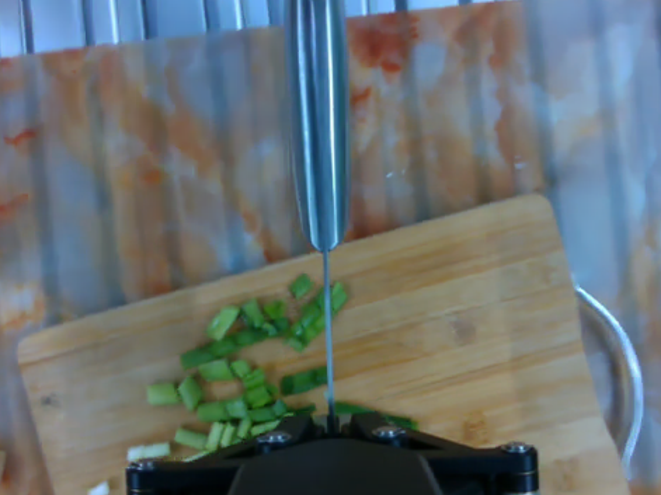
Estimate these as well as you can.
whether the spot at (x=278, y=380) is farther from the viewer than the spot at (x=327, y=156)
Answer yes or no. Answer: yes
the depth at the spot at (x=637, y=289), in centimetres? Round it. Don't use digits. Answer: thirty-nine centimetres
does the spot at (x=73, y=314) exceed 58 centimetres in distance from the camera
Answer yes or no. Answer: no
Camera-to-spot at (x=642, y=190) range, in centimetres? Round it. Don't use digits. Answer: thirty-nine centimetres
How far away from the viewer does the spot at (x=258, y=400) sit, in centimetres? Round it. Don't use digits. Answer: thirty-eight centimetres
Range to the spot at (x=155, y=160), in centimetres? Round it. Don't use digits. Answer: forty-one centimetres
